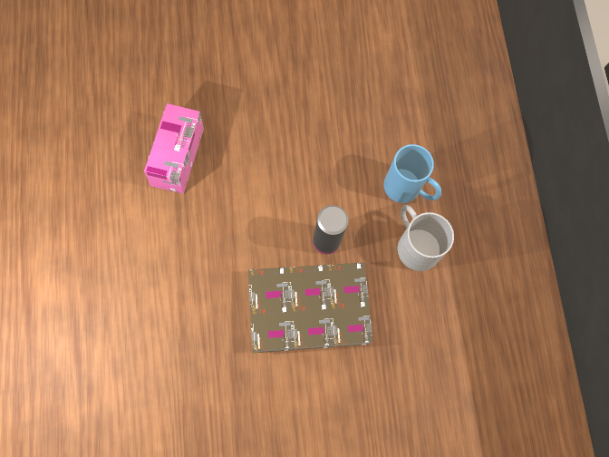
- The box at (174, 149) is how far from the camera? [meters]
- Approximately 1.24 meters
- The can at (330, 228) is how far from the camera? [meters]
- Approximately 1.15 meters
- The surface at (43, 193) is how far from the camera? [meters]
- Approximately 1.28 meters
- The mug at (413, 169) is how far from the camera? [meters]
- Approximately 1.32 meters
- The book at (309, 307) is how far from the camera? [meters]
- Approximately 1.21 meters
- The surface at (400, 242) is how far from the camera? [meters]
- Approximately 1.27 meters
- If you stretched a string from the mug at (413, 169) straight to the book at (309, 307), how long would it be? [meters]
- Approximately 0.34 meters
